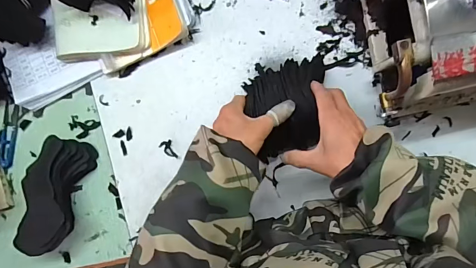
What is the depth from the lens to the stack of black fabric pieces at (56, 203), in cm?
51.5
